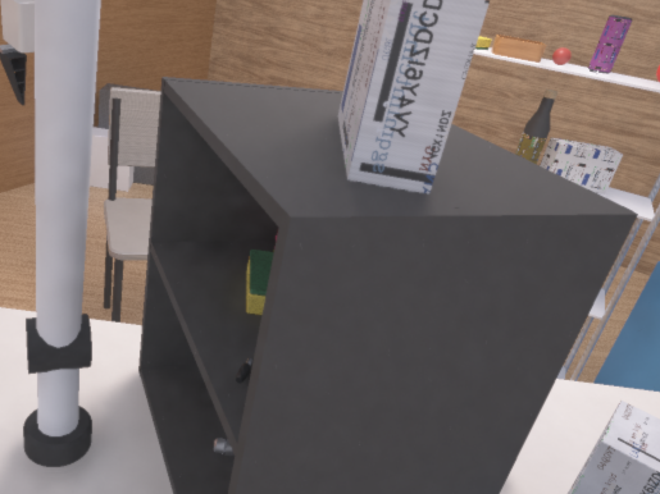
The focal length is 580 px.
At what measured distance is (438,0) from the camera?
1.249 ft

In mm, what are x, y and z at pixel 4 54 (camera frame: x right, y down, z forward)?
(-410, -244, 692)

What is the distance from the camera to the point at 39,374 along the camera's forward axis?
585 mm

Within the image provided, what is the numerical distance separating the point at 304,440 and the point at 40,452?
0.34m

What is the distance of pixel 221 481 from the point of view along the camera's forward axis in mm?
648

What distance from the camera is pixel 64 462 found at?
0.62 metres

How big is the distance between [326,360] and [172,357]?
442 mm

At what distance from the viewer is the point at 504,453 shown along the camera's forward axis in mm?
589

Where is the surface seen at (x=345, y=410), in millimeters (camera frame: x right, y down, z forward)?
(11, 126, 455)

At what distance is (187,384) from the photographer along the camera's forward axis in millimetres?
777

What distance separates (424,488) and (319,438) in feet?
0.52

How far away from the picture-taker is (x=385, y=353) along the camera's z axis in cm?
44.4

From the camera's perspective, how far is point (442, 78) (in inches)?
15.81
